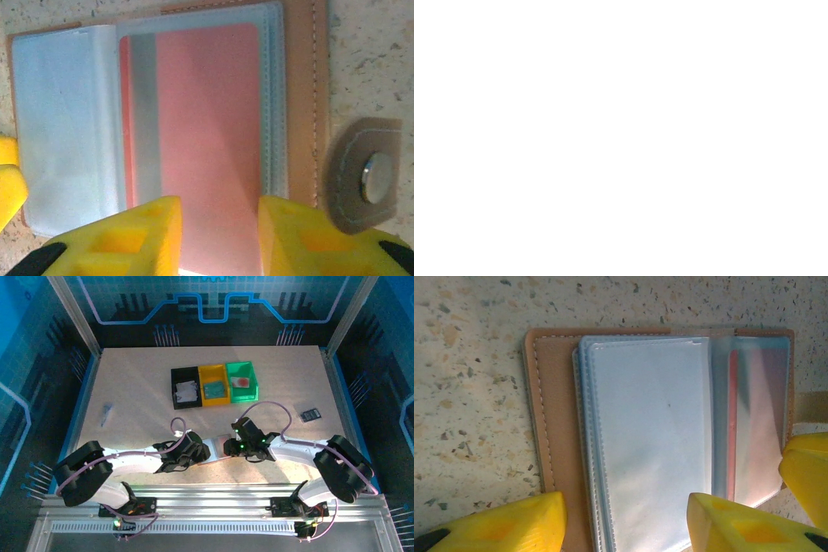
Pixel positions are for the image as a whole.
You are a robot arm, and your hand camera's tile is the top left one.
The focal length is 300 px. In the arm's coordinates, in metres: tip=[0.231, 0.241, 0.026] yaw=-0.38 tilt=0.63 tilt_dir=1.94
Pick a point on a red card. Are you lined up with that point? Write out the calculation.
Red card: pixel (205, 142)
Where the gripper would land if lowered straight down: (231, 201)
Offset right in the image ≈ -0.009 m
Offset up in the image ≈ 0.019 m
Image right, in the arm's axes = (cos(yaw), sin(yaw)) = (cos(-0.38), sin(-0.38)) = (0.929, -0.371)
Image up, in the arm's axes = (-sin(yaw), cos(yaw)) = (0.371, 0.929)
Move = offset right * image right + offset up * image up = -0.009 * (0.929, -0.371) + 0.019 * (0.371, 0.929) = (-0.001, 0.021) m
Target = tip + move = (0.231, 0.241) + (-0.001, 0.021) = (0.230, 0.262) m
Length of the move = sqrt((-0.001)^2 + 0.021^2) = 0.021 m
Lined up (within 0.02 m)? 0.021 >= 0.02, so no
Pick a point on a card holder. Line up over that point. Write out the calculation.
Card holder: pixel (306, 65)
Where the gripper would land if lowered straight down: (231, 201)
Offset right in the image ≈ 0.024 m
Offset up in the image ≈ 0.044 m
Image right, in the arm's axes = (cos(yaw), sin(yaw)) = (cos(-0.38), sin(-0.38)) = (0.929, -0.371)
Image up, in the arm's axes = (-sin(yaw), cos(yaw)) = (0.371, 0.929)
Move = offset right * image right + offset up * image up = 0.024 * (0.929, -0.371) + 0.044 * (0.371, 0.929) = (0.039, 0.032) m
Target = tip + move = (0.231, 0.241) + (0.039, 0.032) = (0.270, 0.273) m
Length of the move = sqrt(0.039^2 + 0.032^2) = 0.050 m
Lined up before moving (within 0.02 m)? 0.050 >= 0.02, so no
